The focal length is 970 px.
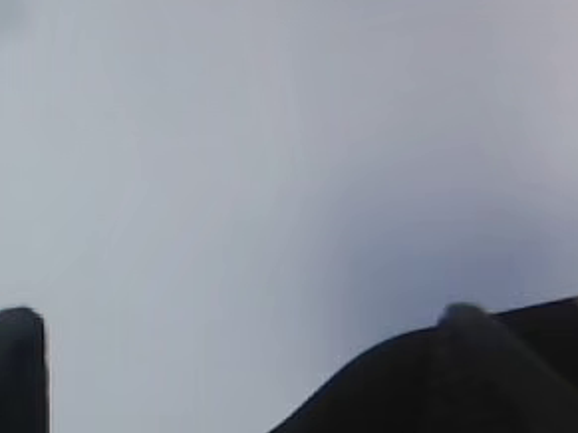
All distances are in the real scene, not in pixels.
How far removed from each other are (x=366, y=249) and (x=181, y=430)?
72 millimetres

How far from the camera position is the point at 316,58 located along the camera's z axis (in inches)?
10.16

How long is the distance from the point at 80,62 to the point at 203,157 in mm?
41

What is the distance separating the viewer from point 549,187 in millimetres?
290

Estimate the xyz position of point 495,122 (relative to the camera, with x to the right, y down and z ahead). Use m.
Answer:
(0.058, -0.027, 0.279)

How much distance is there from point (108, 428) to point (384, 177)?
0.335 ft

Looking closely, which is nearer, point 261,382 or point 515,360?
point 515,360

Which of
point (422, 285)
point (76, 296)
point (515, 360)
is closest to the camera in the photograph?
point (515, 360)

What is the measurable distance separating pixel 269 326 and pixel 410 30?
0.090 meters

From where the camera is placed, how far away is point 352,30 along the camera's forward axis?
10.18 inches

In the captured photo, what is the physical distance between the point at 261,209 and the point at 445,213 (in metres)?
0.055

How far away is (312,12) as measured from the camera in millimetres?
254

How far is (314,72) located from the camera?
0.259 metres

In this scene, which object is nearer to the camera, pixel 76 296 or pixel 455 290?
pixel 76 296

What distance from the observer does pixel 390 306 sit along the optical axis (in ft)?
0.941

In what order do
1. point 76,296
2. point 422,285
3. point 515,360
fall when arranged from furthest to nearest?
point 422,285, point 76,296, point 515,360

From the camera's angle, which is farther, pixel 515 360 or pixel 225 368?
pixel 225 368

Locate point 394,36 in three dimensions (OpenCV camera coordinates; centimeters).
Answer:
(2.8, -4.8, 26.3)

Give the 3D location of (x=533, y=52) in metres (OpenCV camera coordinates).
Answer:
(0.068, -0.046, 0.276)

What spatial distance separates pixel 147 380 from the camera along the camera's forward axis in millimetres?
271

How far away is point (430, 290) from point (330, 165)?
0.050m

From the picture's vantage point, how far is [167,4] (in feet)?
0.795

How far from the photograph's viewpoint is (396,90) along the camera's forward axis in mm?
267
